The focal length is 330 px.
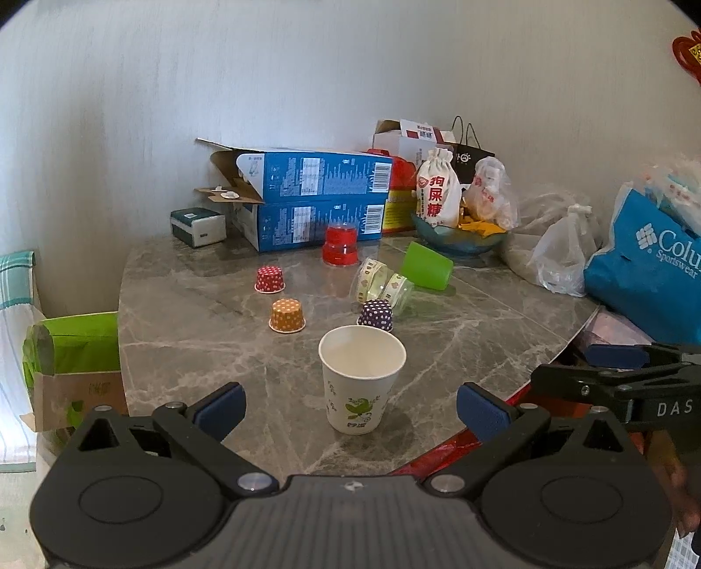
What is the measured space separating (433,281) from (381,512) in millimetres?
521

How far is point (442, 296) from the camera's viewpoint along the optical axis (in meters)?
0.544

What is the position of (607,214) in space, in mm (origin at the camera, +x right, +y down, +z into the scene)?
(773, -287, 722)

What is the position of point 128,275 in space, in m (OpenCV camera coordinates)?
(-0.432, -0.068, 0.529)

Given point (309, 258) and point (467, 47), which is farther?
point (467, 47)

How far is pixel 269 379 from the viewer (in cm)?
33.9

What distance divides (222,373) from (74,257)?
0.643 metres

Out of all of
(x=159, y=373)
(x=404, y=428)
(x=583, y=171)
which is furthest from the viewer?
(x=583, y=171)

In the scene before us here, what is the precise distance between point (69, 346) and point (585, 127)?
1350 millimetres

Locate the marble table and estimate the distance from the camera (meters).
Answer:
(460, 346), 0.421 meters

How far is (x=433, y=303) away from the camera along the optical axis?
0.523 m

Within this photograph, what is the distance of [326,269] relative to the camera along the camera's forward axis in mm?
604

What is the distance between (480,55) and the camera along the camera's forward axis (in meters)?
0.879

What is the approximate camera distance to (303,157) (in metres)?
0.590

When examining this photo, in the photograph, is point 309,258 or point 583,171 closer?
point 309,258

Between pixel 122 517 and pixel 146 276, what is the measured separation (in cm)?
60.6

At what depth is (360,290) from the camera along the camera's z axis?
1.498 feet

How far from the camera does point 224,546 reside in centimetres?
3.9
